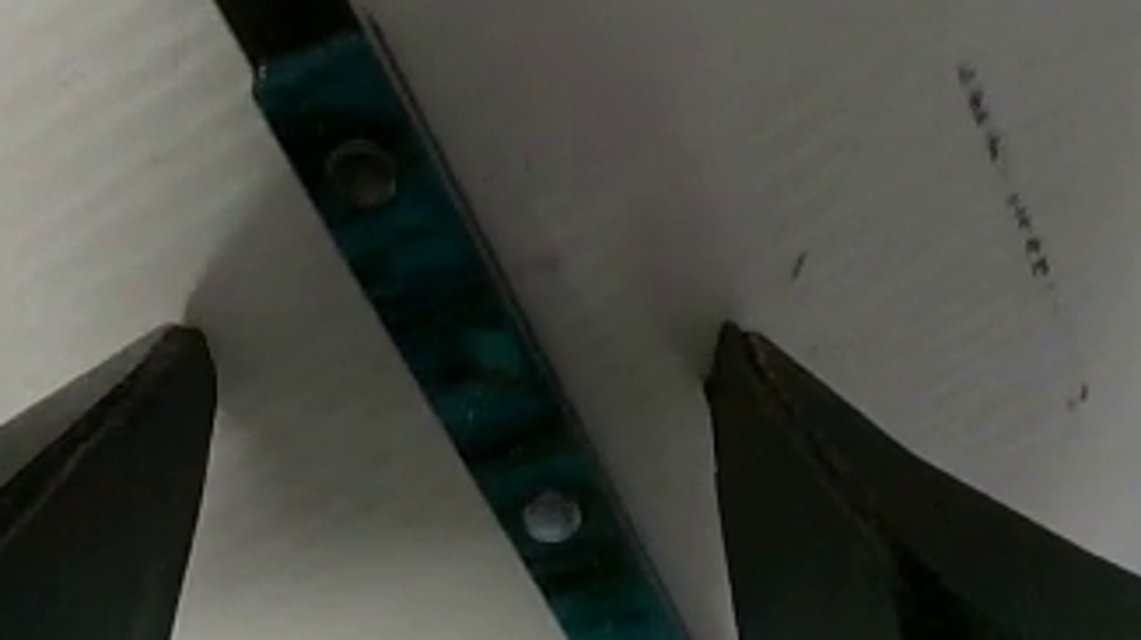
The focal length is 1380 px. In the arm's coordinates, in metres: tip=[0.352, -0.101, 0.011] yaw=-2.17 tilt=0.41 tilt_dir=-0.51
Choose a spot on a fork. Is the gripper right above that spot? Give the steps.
Fork: at (411, 246)
Spot straight below the gripper: (457, 365)
Gap right in the image ≈ -0.004 m
Gap up in the image ≈ 0.018 m
Image right, in the arm's axes = (cos(yaw), sin(yaw)) = (cos(-2.17), sin(-2.17)) = (-0.564, -0.826)
Image up, in the arm's axes = (-sin(yaw), cos(yaw)) = (0.826, -0.564)
Move = gap right * image right + gap up * image up = -0.004 * (-0.564, -0.826) + 0.018 * (0.826, -0.564) = (0.017, -0.007) m
Goal = tip + move = (0.352, -0.101) + (0.017, -0.007) = (0.369, -0.108) m
Length of the move = sqrt(0.017^2 + (-0.007)^2) = 0.018 m
Lined up (within 0.02 m)? 0.018 < 0.02, so yes
